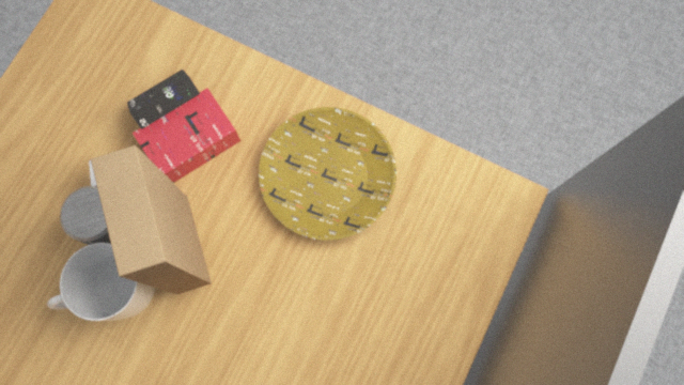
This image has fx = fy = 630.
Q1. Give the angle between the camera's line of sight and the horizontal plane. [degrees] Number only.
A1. 76

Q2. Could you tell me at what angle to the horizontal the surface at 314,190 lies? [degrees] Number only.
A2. 0

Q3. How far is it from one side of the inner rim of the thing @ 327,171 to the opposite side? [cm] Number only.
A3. 19.2

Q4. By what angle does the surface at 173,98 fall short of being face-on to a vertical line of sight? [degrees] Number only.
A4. 39

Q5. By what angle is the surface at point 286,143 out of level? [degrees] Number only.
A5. 31

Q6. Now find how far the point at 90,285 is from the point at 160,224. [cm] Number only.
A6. 26.4

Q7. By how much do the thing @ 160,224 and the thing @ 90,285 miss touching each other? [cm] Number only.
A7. 2.1

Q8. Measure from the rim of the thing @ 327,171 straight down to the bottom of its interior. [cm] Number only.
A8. 2.4

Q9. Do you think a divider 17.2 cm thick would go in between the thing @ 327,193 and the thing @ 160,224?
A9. no

